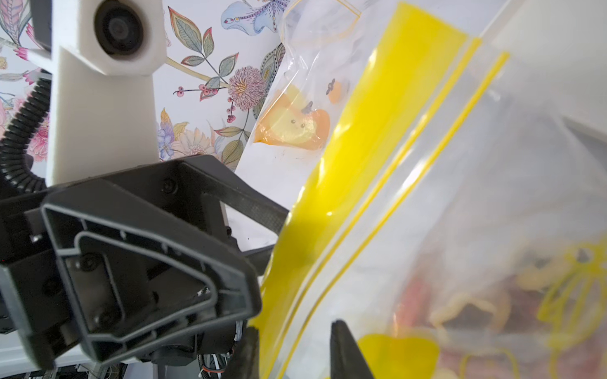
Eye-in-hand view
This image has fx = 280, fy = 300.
(1) Which is closest to the camera between the point at column 208, row 0 and the point at column 74, row 116?
Solution: The point at column 74, row 116 is closest.
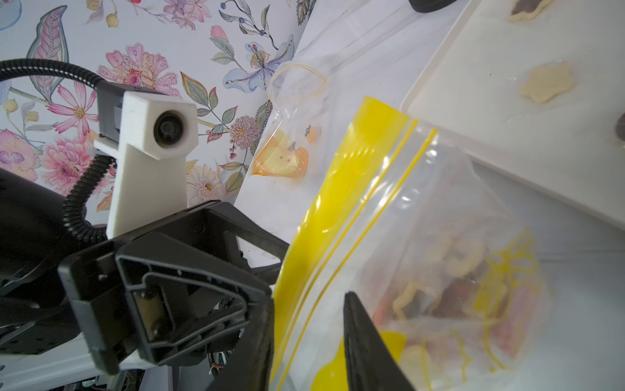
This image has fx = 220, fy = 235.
(2) Which is closest to the camera between the point at column 235, row 183 and the point at column 479, row 106?
Solution: The point at column 479, row 106 is closest.
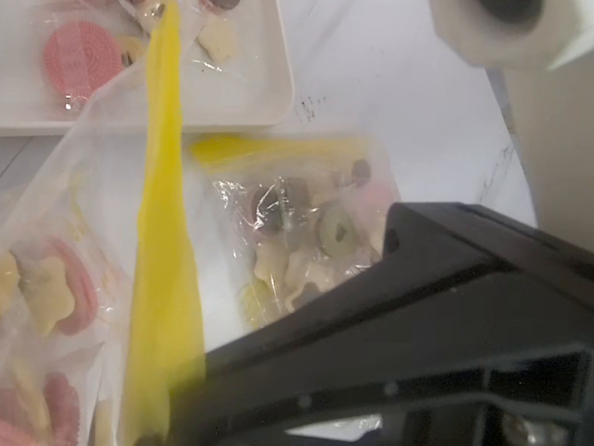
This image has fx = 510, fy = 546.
(3) Which is closest to the camera between the point at column 531, row 415 and the point at column 344, row 161?
Solution: The point at column 531, row 415 is closest.
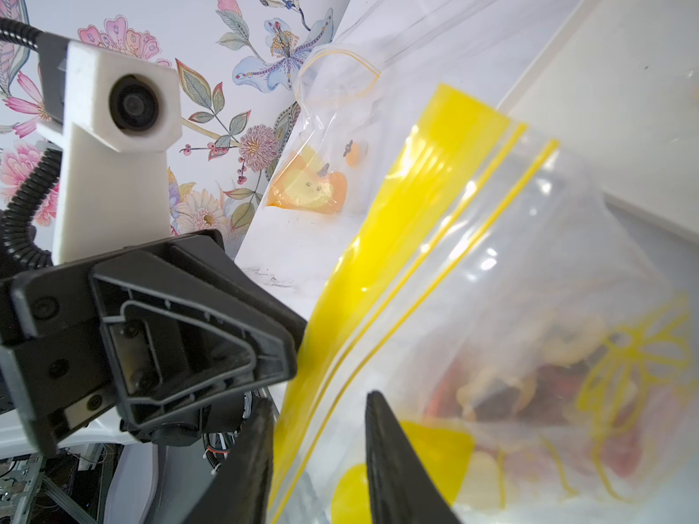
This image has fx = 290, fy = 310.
(4) Which is closest to the camera between the point at column 389, row 29 and the point at column 167, row 218?
Solution: The point at column 167, row 218 is closest.
